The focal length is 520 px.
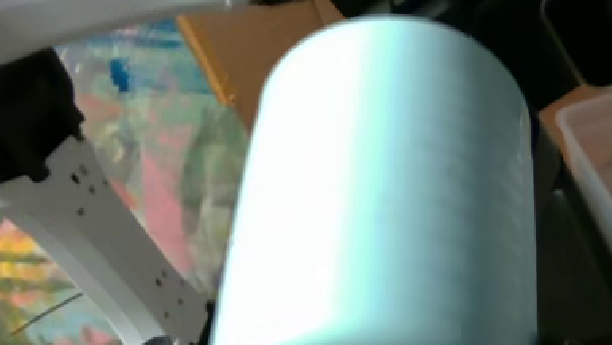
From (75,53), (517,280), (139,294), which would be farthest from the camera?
(75,53)

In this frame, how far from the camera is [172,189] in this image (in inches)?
42.43

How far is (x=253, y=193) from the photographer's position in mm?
104

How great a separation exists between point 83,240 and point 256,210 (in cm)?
30.3

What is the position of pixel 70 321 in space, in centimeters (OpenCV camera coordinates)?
(-59.5, 38.1, 135.8)

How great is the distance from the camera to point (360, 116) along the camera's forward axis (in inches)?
3.87

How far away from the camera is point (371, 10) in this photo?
0.724 ft

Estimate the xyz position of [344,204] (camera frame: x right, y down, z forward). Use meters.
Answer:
(0.007, 0.006, 0.090)

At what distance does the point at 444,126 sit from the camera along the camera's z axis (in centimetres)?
9.7

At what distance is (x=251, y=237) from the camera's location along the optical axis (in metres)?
0.099

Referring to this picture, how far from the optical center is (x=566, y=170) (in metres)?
0.618

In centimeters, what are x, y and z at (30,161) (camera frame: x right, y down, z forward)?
(-16.4, -0.6, 32.6)

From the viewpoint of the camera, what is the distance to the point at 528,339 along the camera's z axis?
0.082 m

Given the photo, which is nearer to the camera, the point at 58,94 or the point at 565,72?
the point at 565,72

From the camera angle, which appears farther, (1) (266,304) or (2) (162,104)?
(2) (162,104)

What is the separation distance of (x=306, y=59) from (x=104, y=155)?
3.285 ft

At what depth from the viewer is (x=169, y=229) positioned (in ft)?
3.719

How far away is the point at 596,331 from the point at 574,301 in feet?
0.143

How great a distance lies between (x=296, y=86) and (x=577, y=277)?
517 millimetres

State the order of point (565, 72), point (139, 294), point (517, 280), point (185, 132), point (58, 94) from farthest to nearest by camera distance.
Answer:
1. point (185, 132)
2. point (139, 294)
3. point (58, 94)
4. point (565, 72)
5. point (517, 280)

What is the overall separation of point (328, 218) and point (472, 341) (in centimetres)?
3.1

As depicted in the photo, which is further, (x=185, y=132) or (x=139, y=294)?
(x=185, y=132)

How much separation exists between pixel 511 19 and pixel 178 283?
1.151 ft
